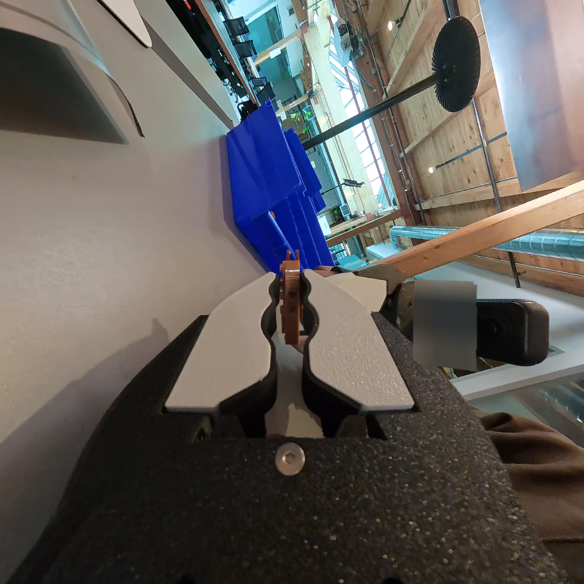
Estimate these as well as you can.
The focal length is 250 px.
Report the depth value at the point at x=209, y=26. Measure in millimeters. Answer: Looks like 1809 mm.
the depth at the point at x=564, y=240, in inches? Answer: That's 75.9 in.
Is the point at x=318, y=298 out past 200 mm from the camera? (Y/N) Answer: N.
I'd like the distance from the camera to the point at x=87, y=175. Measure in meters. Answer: The point at x=87, y=175 sits about 0.133 m away.
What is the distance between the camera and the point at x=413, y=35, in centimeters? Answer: That's 355.3 cm.
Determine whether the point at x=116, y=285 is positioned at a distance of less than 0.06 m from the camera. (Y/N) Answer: N.
